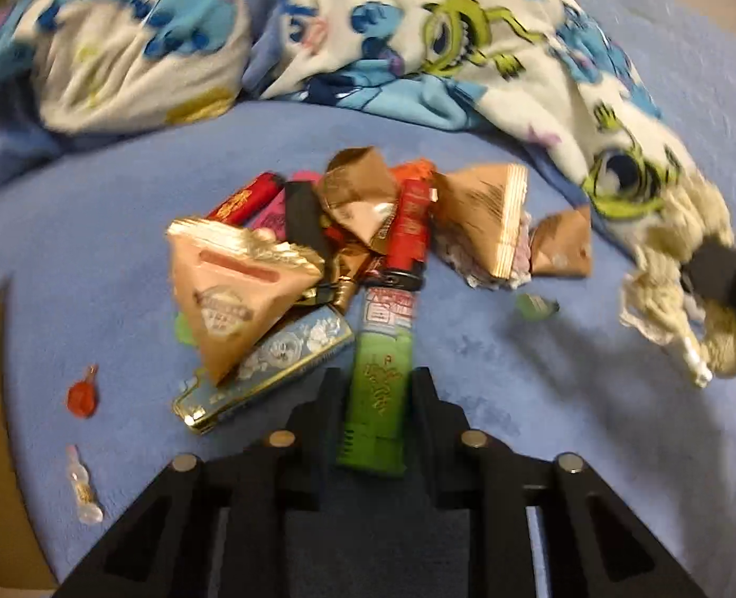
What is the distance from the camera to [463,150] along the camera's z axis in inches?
10.34

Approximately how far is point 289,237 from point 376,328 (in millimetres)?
60

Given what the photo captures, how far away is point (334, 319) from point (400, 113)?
24.9 cm

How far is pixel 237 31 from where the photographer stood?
21.5cm

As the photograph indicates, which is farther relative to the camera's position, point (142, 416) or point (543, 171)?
point (543, 171)

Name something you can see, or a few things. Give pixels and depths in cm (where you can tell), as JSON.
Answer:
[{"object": "blue floral tin", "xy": [276, 363], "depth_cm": 11.6}, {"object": "small clear vial", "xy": [83, 489]}, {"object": "red bead", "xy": [83, 397]}, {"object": "blue bed sheet", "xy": [546, 416], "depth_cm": 12.4}, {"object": "green lighter", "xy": [379, 394], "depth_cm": 11.3}]

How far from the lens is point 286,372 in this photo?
116 millimetres

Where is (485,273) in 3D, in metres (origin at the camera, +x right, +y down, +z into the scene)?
(0.059, -0.013, 0.154)

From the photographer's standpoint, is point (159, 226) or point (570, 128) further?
point (570, 128)

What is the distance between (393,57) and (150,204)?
298mm

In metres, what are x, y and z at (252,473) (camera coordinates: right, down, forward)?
(-0.027, 0.040, 0.064)

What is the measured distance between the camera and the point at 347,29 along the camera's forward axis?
10.56 inches

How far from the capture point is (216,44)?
0.684 feet

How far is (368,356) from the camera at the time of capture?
12.2cm

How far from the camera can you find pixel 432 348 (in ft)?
0.460

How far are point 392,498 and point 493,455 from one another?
0.049 m

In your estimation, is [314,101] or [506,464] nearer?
[506,464]

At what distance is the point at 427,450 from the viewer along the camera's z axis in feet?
0.256
